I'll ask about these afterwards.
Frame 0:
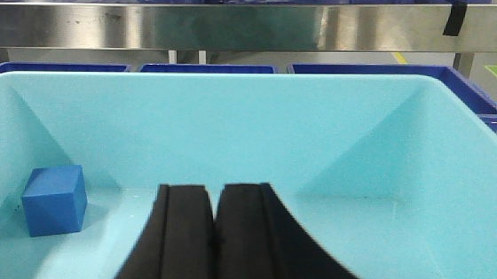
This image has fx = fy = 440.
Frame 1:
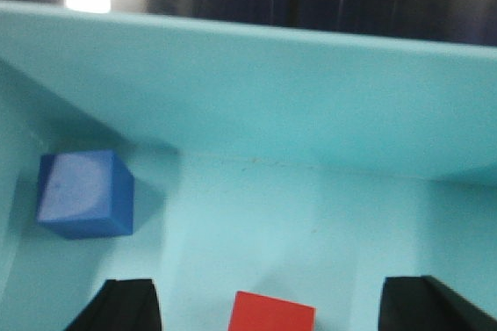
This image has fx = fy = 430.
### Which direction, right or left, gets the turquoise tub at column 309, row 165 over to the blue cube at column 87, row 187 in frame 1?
Left

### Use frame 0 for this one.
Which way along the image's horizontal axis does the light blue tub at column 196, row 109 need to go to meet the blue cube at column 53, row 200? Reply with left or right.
Left

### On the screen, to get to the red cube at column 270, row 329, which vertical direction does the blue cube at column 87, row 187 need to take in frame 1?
Down

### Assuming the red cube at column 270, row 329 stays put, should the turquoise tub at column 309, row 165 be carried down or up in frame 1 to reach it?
Down

